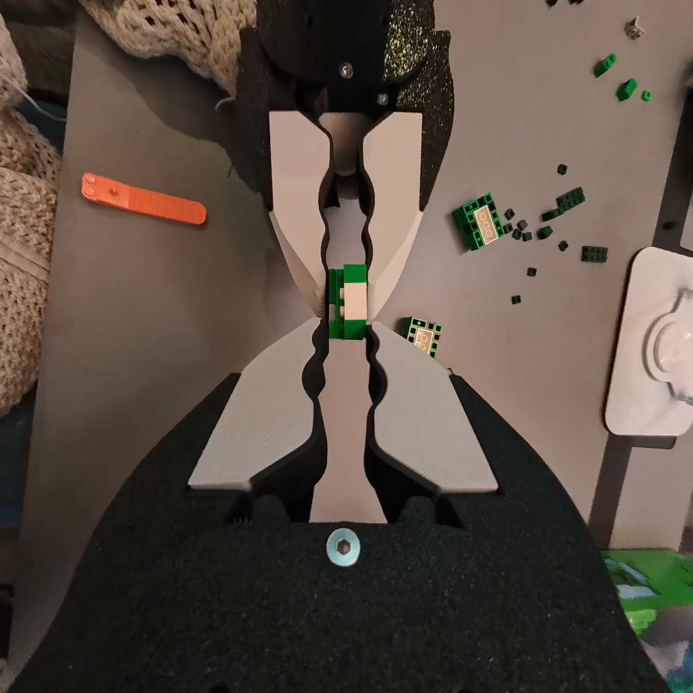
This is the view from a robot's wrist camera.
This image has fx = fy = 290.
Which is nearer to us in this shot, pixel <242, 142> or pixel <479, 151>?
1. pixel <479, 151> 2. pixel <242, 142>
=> 2
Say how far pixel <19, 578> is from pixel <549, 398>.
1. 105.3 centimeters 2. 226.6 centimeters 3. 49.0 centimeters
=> 3
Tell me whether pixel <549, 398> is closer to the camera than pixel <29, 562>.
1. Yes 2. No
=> 2
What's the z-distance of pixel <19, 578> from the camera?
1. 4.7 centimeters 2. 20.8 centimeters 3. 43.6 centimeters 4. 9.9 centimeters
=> 2
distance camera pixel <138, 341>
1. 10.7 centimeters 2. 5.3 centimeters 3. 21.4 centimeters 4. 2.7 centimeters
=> 3
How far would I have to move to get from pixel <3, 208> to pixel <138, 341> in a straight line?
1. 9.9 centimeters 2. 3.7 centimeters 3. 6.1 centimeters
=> 1
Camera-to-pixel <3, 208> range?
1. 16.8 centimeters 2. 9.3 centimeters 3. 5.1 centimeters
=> 1
